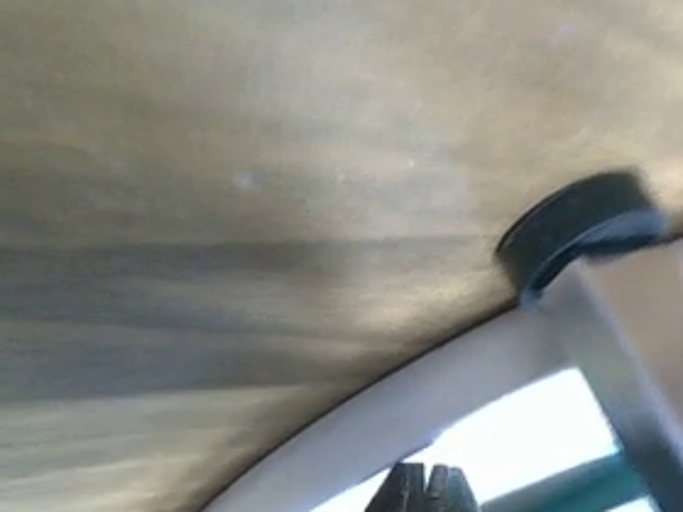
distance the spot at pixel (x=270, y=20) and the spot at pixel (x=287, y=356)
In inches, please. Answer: 2.5 in
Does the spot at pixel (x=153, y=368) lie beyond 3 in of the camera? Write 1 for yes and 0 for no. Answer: 1
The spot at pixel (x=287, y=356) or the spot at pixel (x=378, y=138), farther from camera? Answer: The spot at pixel (x=287, y=356)
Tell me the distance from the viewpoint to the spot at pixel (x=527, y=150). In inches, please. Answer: 4.4 in
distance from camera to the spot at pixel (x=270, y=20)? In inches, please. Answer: 3.1 in
